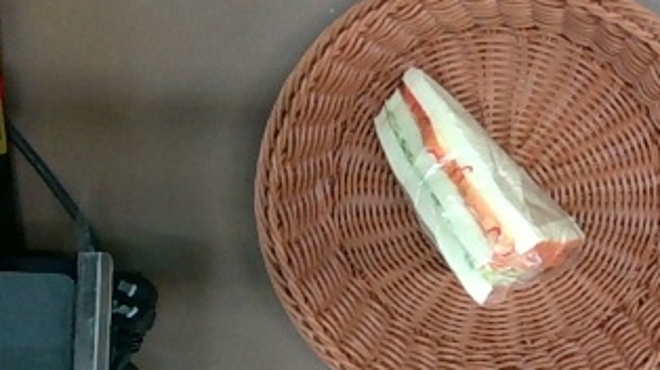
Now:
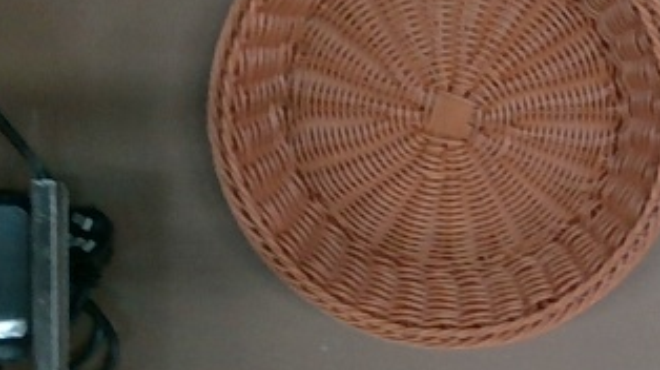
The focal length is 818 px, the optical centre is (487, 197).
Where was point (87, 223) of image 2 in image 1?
[131, 290]
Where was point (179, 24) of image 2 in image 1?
[232, 97]
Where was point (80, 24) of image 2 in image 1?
[136, 93]
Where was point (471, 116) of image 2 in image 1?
hidden
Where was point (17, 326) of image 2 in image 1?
out of view
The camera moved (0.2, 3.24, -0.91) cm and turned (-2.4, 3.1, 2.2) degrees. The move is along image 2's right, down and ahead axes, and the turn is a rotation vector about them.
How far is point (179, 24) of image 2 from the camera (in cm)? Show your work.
Match in image 1: (232, 97)
Lens distortion: small
With the camera's turn undone = (232, 97) rotated by (2.4, -3.1, -2.2) degrees = (176, 71)
Shift in y = 71 - 24 = 47 px
Pixels from centre = 71 - 197 = -126 px
Depth = (focal length · move down - pixels from centre · move ahead) / shift = (818 · 3.24 - (-126) · (-0.91)) / 47 = (2650.32 - 114.66) / 47 = 2535.66 / 47 = 54.0 cm
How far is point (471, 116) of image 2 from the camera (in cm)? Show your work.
Match in image 1: hidden, so can't triangulate
Depth ≈ 53.2 cm
